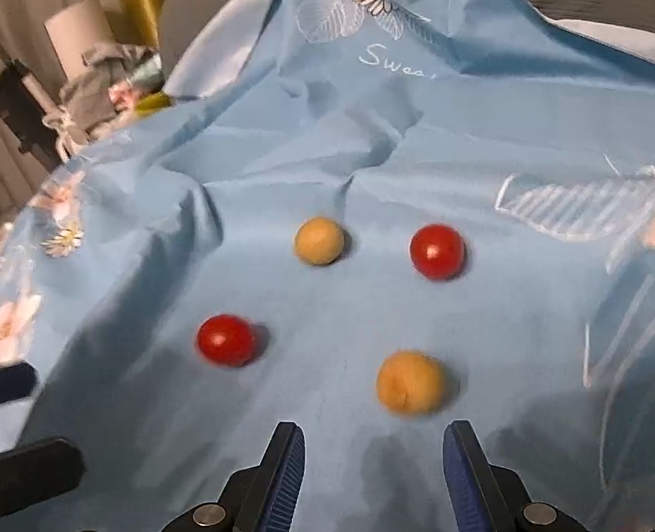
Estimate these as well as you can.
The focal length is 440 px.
- Taking depth into account, what's the distance between the spot at pixel x=521, y=176 and the cluttered side table seen at x=95, y=79? [centimetres] Number only.
= 70.2
- Tell me the distance from the viewpoint to the cluttered side table seen at x=95, y=79. [centimetres] Number only.
= 61.7
- Please identify which of the spot at pixel x=323, y=423 and the spot at pixel x=304, y=89 is nearest the camera.
= spot at pixel x=323, y=423
